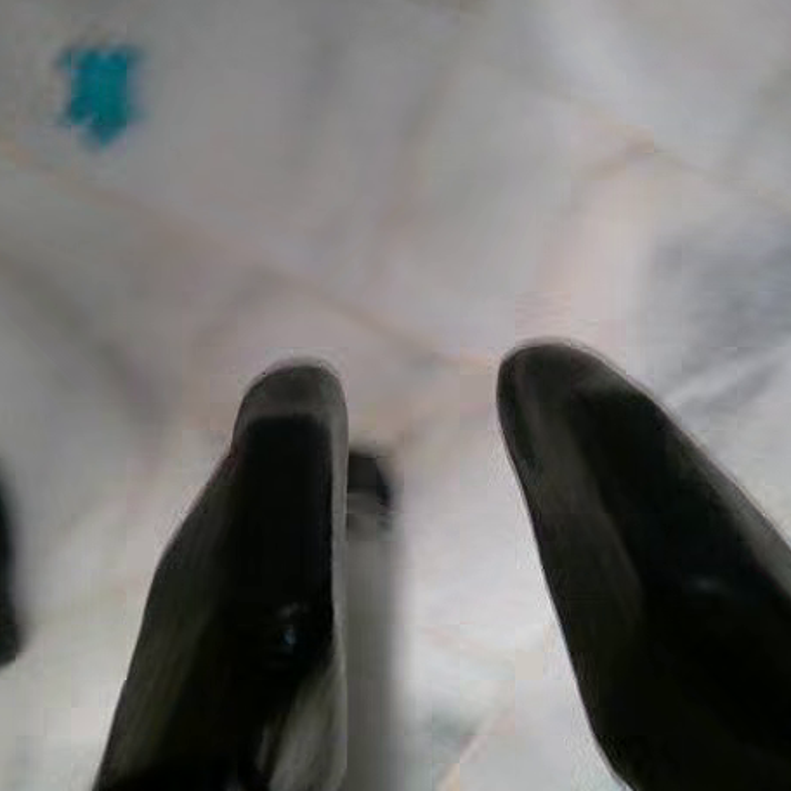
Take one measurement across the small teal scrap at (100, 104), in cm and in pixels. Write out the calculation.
Physical size ≈ 9.2 cm
Endpoints: (100, 45), (100, 146)
Size in the image = 146 - 45 = 101 px
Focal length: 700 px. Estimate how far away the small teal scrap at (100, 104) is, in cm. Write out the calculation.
Distance from the camera = focal length × physical size / size in the image = 700 × 9.2 / 101 = 63.8 cm
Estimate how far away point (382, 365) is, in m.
0.64
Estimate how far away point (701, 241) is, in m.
0.64
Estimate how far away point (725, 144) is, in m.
0.64
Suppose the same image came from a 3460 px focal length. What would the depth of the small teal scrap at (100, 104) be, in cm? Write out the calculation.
Distance from the camera = focal length × physical size / size in the image = 3460 × 9.2 / 101 = 315.2 cm
